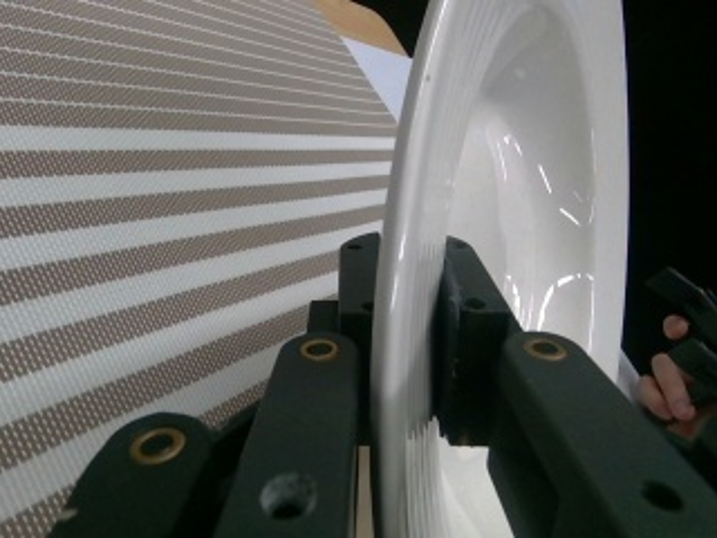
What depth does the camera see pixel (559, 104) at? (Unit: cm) ~17.3 cm
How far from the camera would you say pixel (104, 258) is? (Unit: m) ~0.175 m
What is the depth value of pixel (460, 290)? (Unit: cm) ~8.6 cm
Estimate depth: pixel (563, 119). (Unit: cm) ~17.7 cm
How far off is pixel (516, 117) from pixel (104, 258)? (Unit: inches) ~6.1 in
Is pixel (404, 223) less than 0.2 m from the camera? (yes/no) yes
